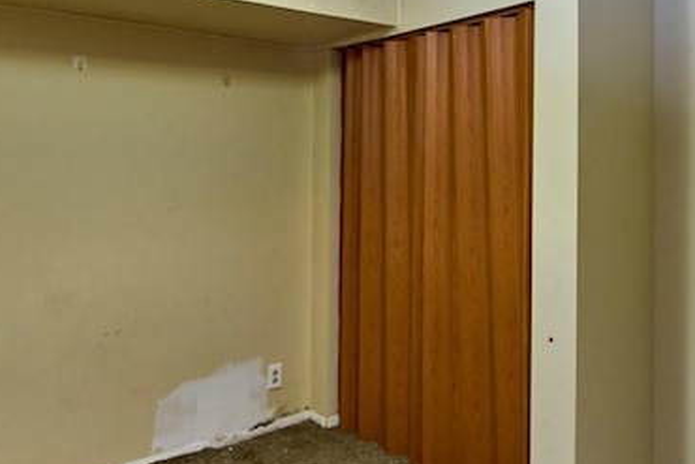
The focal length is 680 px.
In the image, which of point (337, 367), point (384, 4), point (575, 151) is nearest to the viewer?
point (575, 151)

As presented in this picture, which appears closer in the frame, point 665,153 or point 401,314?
point 665,153

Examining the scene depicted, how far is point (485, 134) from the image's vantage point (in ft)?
8.85

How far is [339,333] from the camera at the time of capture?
350 centimetres

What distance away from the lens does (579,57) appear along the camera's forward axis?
7.49 feet

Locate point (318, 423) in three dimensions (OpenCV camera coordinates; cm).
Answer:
(-15, 100, 351)

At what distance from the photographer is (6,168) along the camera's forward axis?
2541 mm

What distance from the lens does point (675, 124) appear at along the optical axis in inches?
102

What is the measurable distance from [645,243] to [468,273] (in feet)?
2.19

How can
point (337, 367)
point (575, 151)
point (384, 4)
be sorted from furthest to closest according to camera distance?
point (337, 367), point (384, 4), point (575, 151)

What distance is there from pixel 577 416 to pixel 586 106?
1.06 meters

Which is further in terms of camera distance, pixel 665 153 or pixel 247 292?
pixel 247 292

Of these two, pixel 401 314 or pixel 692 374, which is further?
pixel 401 314

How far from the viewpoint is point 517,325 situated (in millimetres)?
2593

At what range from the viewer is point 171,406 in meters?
3.05

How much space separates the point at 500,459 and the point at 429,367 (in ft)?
1.57

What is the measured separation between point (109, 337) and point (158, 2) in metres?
1.38

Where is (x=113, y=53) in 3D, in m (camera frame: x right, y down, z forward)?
(-0.98, -0.75, 2.79)

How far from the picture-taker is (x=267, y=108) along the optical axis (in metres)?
3.31

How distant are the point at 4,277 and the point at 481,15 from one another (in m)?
2.10

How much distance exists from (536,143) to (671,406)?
1.18 metres

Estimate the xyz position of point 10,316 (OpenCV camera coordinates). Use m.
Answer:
(-1.32, 0.33, 2.58)

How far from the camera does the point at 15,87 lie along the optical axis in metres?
2.55
